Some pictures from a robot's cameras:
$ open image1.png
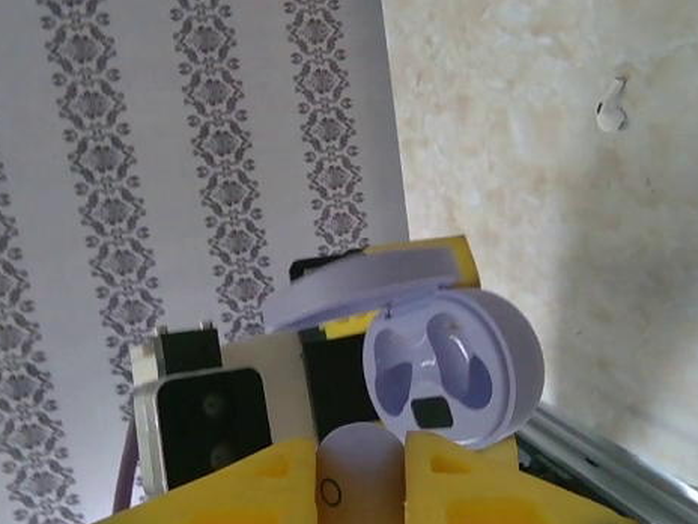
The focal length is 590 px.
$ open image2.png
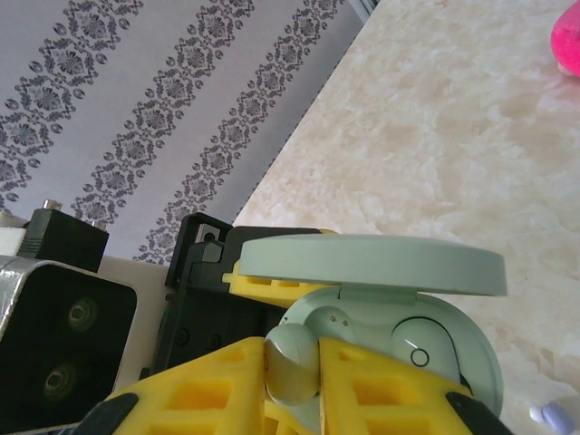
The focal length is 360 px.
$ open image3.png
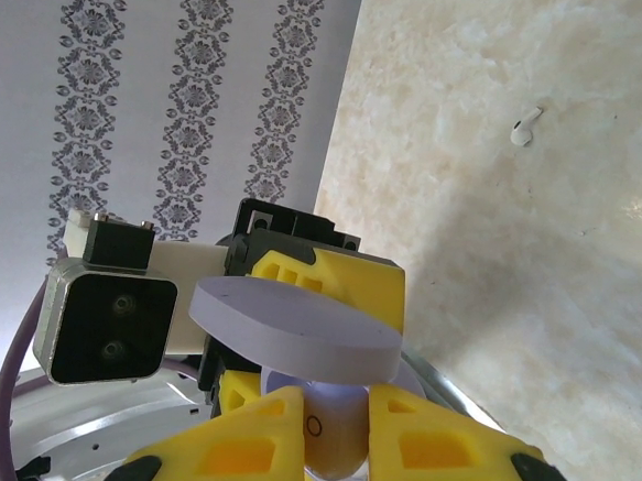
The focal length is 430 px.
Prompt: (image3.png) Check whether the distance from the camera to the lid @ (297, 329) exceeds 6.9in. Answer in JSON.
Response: {"value": false}

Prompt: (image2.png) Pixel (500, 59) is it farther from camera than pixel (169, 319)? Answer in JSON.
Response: {"value": true}

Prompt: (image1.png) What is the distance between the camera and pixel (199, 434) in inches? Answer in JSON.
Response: {"value_in": 7.9}

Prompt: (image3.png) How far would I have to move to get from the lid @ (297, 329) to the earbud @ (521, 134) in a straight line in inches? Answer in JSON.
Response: {"value_in": 13.3}

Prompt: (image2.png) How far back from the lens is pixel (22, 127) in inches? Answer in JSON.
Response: {"value_in": 19.2}

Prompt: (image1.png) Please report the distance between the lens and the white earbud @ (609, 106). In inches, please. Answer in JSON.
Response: {"value_in": 14.5}

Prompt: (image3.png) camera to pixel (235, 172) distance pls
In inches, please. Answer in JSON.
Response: {"value_in": 27.3}

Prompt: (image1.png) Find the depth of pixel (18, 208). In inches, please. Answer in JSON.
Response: {"value_in": 25.2}

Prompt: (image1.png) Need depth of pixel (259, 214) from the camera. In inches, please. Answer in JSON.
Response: {"value_in": 28.6}

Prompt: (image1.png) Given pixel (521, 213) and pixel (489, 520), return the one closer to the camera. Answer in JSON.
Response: {"value": "pixel (489, 520)"}

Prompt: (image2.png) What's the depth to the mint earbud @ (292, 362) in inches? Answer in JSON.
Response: {"value_in": 3.3}

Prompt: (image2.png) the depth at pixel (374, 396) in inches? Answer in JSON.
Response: {"value_in": 2.8}

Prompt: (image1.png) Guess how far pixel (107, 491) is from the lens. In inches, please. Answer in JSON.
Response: {"value_in": 28.2}

